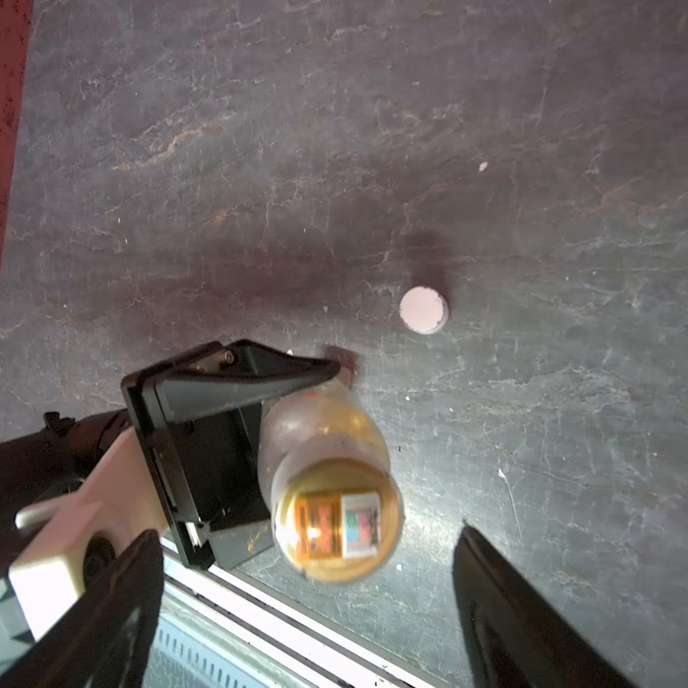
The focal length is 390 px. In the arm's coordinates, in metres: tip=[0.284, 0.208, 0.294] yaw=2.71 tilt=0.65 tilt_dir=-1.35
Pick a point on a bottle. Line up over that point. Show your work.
Bottle: pixel (329, 493)
Spot straight below the gripper: (325, 524)
Error right in the image ≈ 0.002 m
Error up in the image ≈ 0.008 m
Image right, in the arm's axes = (cos(yaw), sin(yaw)) = (cos(2.71), sin(2.71)) = (-0.908, 0.418)
Image up, in the arm's axes = (-sin(yaw), cos(yaw)) = (-0.418, -0.908)
Move = error right × image right + error up × image up = 0.002 × (-0.908, 0.418) + 0.008 × (-0.418, -0.908) = (-0.005, -0.006) m
New position = tip + move = (0.284, 0.208) + (-0.005, -0.006) = (0.279, 0.202) m
Distance to move = √((-0.005)² + (-0.006)²) = 0.008 m
Lined up before the move (within 0.02 m)? 0.008 < 0.02, so yes
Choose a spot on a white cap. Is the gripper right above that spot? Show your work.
White cap: pixel (425, 311)
Spot straight below the gripper: (325, 524)
Error right in the image ≈ 0.007 m
Error up in the image ≈ 0.074 m
Image right, in the arm's axes = (cos(yaw), sin(yaw)) = (cos(2.71), sin(2.71)) = (-0.908, 0.418)
Image up, in the arm's axes = (-sin(yaw), cos(yaw)) = (-0.418, -0.908)
Move = error right × image right + error up × image up = 0.007 × (-0.908, 0.418) + 0.074 × (-0.418, -0.908) = (-0.037, -0.064) m
New position = tip + move = (0.284, 0.208) + (-0.037, -0.064) = (0.247, 0.144) m
Distance to move = √((-0.037)² + (-0.064)²) = 0.074 m
Lined up (within 0.02 m)? 0.074 ≥ 0.02, so no
